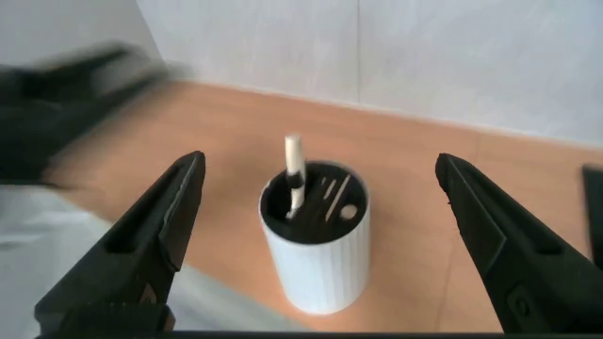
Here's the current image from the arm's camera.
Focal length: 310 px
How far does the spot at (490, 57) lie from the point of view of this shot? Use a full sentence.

The spot at (490, 57) has a depth from the camera of 0.645 m.

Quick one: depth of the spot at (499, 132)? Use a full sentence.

The distance between the lens and the spot at (499, 132) is 0.741 m.

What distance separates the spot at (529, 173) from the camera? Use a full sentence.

Along the camera's viewing axis, the spot at (529, 173) is 0.674 m out.

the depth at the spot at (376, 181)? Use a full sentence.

The estimated depth of the spot at (376, 181) from the camera is 0.720 m.

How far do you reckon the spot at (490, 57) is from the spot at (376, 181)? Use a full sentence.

The straight-line distance between the spot at (490, 57) and the spot at (376, 181) is 0.356 m.

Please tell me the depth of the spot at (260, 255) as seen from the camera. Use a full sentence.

Looking through the camera, the spot at (260, 255) is about 0.617 m away.

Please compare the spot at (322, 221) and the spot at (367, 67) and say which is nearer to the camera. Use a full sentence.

Between the spot at (322, 221) and the spot at (367, 67), the one that comes first in depth is the spot at (322, 221).

